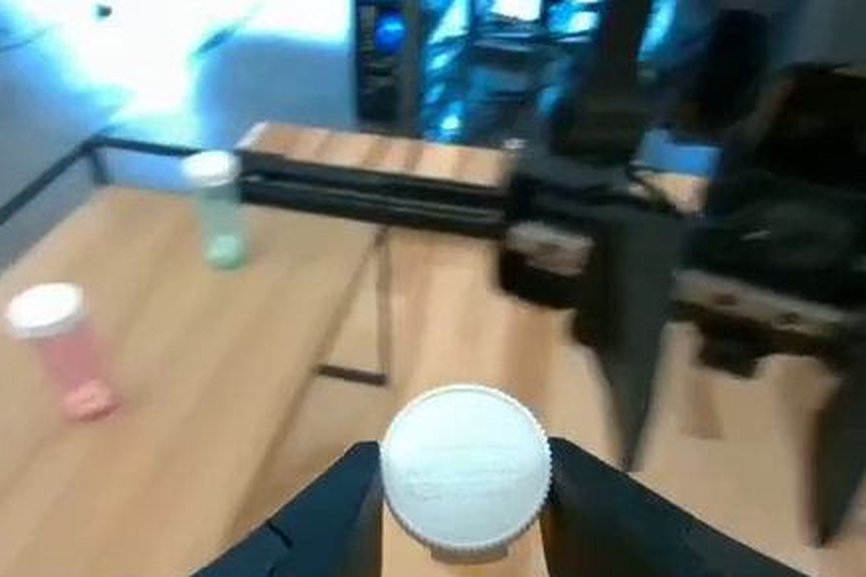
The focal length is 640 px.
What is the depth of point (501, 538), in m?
0.094
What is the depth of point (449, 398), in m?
0.104
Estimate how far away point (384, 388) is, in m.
0.512
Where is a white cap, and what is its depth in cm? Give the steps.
Position in the image: (467, 467)
Opposite edges: (402, 410), (529, 529)
Size in the image = √((529 - 402)² + (529 - 410)²) = 174 px
Real size ≈ 2.7 cm
Distance = focal length · real size / size in the image = 640 · 2.7 / 174 = 9.9 cm
